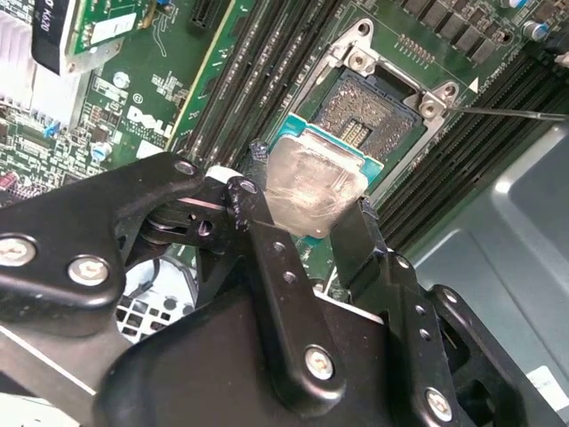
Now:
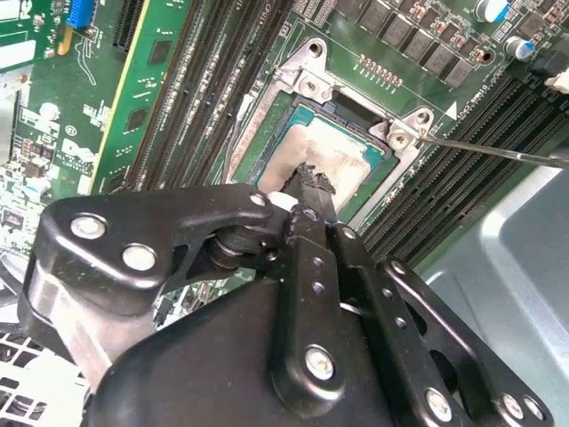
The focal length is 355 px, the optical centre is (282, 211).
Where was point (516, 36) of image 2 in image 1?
[531, 21]
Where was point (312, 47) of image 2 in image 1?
[361, 27]
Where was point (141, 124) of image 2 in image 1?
[210, 91]
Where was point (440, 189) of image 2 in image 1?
[460, 155]
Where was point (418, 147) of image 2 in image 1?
[444, 116]
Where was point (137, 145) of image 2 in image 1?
[201, 111]
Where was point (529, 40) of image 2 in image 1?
[543, 24]
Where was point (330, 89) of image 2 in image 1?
[374, 63]
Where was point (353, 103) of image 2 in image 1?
[391, 77]
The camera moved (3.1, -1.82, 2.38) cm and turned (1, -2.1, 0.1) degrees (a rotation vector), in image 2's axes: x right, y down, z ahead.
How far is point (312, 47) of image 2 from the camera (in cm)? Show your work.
Same point in image 1: (361, 27)
Lens distortion: small
With the camera's turn undone = (361, 27) rotated by (-1, 2.1, -0.1) degrees = (374, 33)
Disparity in x = 374 - 312 = 62 px
Pixels from centre = 374 - 282 = 92 px
Depth = (focal length * move right - pixels from centre * move ahead) / disparity = (355 * 3.1 - 92 * 2.38) / 62 = (1100.5 - 218.96) / 62 = 881.54 / 62 = 14.2 cm
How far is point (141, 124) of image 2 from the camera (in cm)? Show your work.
Same point in image 1: (210, 91)
Lens distortion: small
With the camera's turn undone = (210, 91) rotated by (-1, 2.1, -0.1) degrees = (224, 99)
Disparity in x = 224 - 141 = 83 px
Pixels from centre = 224 - 282 = -58 px
Depth = (focal length * move right - pixels from centre * move ahead) / disparity = (355 * 3.1 - (-58) * 2.38) / 83 = (1100.5 - (-138.04)) / 83 = 1238.54 / 83 = 14.9 cm
